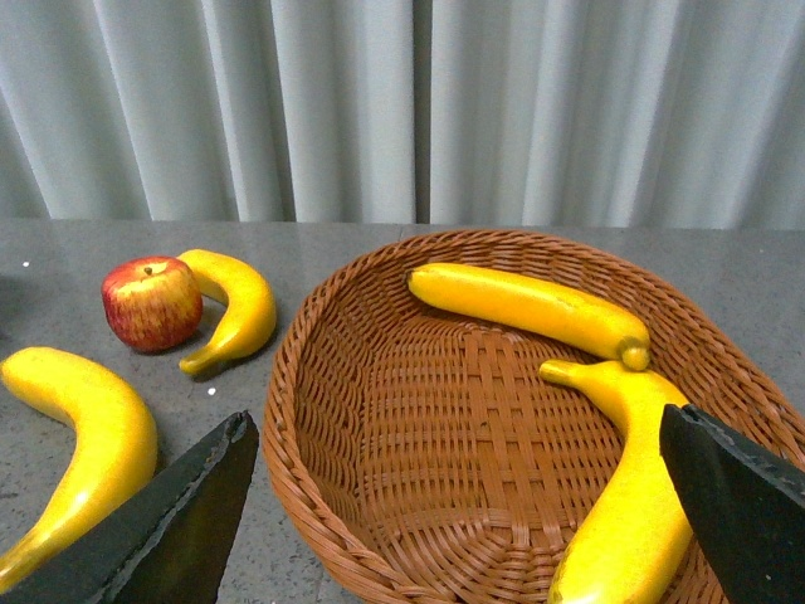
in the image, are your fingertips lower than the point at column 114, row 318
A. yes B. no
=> A
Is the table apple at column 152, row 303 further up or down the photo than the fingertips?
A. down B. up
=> B
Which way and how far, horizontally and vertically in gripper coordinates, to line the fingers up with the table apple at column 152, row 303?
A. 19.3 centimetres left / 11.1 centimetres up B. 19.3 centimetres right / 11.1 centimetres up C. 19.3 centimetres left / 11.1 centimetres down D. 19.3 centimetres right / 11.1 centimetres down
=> C
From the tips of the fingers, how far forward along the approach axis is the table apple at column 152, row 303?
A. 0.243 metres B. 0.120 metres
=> A
